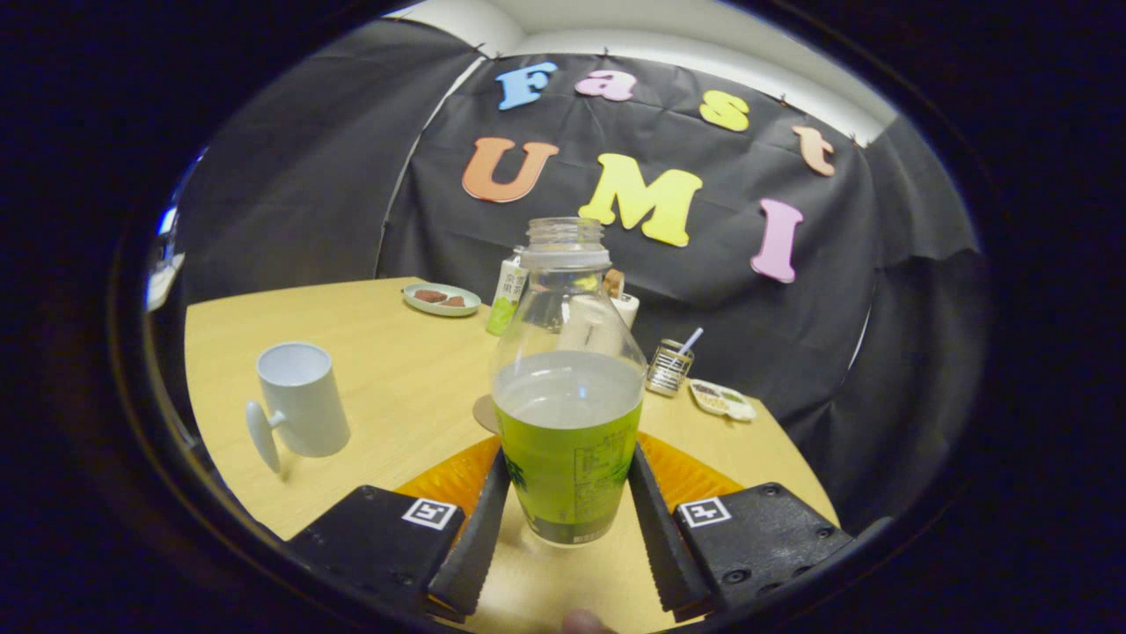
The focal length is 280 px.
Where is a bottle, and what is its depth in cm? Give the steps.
Location: (568, 359)
Opposite edges: (491, 374), (642, 389)
Apparent size = √((642 - 491)² + (389 - 374)²) = 152 px
Real size ≈ 5.7 cm
Depth = focal length × real size / apparent size = 280 × 5.7 / 152 = 10.5 cm
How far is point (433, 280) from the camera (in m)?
0.843
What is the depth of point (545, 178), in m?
0.729
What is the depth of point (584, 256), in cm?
9.8
